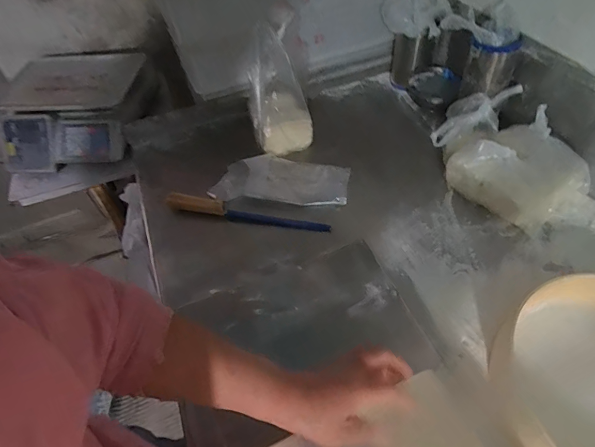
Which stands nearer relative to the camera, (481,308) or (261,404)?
(261,404)

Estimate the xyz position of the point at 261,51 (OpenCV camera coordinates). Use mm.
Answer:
(-74, -351, 780)

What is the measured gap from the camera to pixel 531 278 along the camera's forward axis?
61.6 cm

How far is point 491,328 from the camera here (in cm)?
56.4

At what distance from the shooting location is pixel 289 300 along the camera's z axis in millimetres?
609

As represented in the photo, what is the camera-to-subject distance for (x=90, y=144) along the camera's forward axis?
2.940ft

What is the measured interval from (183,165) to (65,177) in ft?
0.863

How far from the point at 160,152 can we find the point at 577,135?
862 millimetres

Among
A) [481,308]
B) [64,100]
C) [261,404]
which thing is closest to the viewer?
[261,404]

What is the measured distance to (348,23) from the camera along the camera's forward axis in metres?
0.932

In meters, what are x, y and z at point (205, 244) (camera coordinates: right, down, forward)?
(-0.174, 0.040, 0.718)

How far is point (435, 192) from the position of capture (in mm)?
749

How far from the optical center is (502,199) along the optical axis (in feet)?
2.222

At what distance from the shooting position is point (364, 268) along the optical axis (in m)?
0.615

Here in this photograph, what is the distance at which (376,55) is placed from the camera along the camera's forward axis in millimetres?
996

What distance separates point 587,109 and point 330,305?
575 mm

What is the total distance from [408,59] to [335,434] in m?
0.908

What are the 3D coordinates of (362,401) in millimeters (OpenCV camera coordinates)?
(60, 165, 352)

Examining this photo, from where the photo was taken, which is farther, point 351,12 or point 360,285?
point 351,12

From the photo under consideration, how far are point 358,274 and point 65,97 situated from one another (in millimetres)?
809

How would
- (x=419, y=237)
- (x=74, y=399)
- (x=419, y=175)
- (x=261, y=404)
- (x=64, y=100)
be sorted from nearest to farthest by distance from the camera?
(x=74, y=399) < (x=261, y=404) < (x=419, y=237) < (x=419, y=175) < (x=64, y=100)

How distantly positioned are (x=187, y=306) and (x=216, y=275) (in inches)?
3.02

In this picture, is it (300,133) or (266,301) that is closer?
(266,301)
